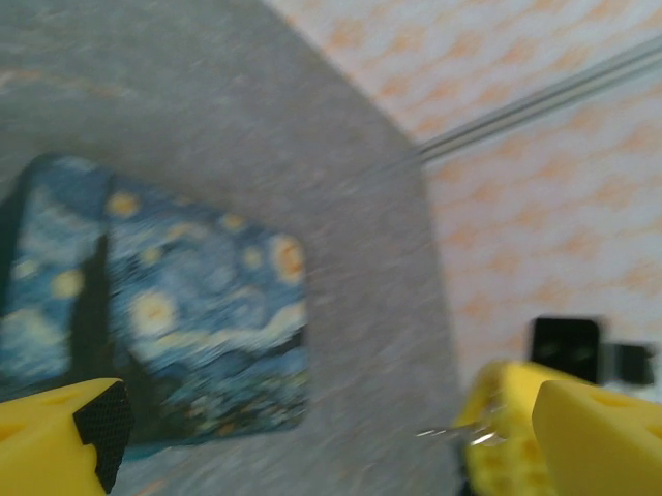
**Question:** Tell me how far it is between the thin silvery key near 455,435 and the box near 155,300.
1) 648 millimetres
2) 314 millimetres
3) 152 millimetres
**Answer:** 3

**Question:** For this image, determine the depth of the thin silvery key near 455,435.
1) 121 millimetres
2) 83 millimetres
3) 175 millimetres
**Answer:** 3

**Question:** In this picture, how far from the camera is the point at 506,359?
1) 688 millimetres
2) 435 millimetres
3) 275 millimetres
**Answer:** 1

**Question:** Going by depth from the camera, is the point at 215,476 the nearer one relative to the box near 155,300?
1) No
2) Yes
**Answer:** 1

**Question:** If I'm looking through this camera, how far away is the point at 584,270?
1) 647 millimetres
2) 1638 millimetres
3) 1029 millimetres
**Answer:** 1

**Question:** Estimate the true distance between the point at 147,58 and the point at 215,476.
1) 669 millimetres
2) 158 millimetres
3) 325 millimetres
4) 77 millimetres
**Answer:** 3

**Question:** The point at 493,399 or the point at 291,479: which one is farther away from the camera?
1) the point at 493,399
2) the point at 291,479
**Answer:** 2

